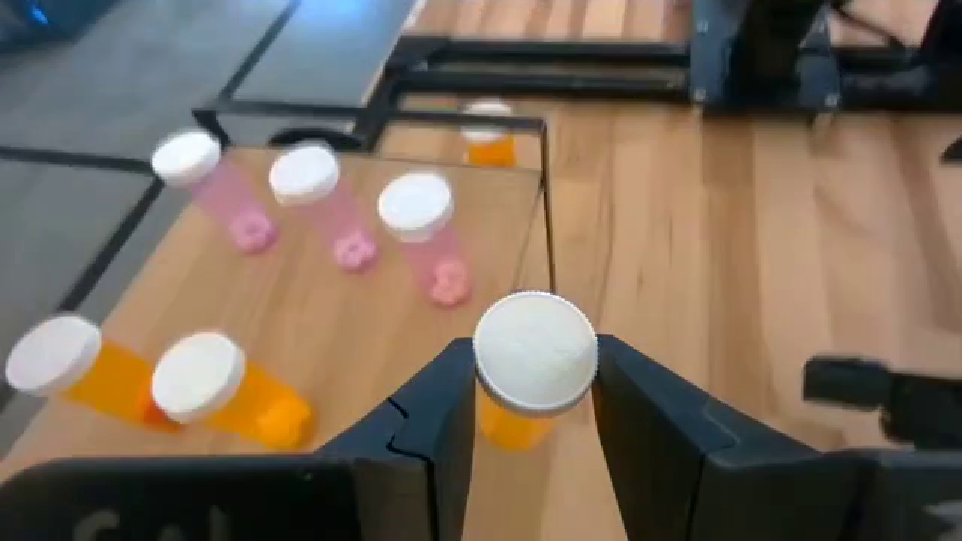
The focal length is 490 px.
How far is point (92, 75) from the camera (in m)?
2.177
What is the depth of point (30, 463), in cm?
20.5
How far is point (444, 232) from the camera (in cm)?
17.7
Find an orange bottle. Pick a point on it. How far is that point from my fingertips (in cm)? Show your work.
Where the fingertips would meet: pixel (531, 360), depth: about 11.0 cm
Orange bottle: pixel (529, 368), depth: about 9.0 cm
Ahead = object depth - fingertip depth = 9.0 - 11.0 = -2.0 cm
Right of the fingertips: about -0.2 cm
Down from the fingertips: about -0.2 cm
Straight-line distance = sqrt(ahead^2 + right^2 + down^2) = sqrt((-2.0)^2 + (-0.2)^2 + (-0.2)^2) = 2.0 cm
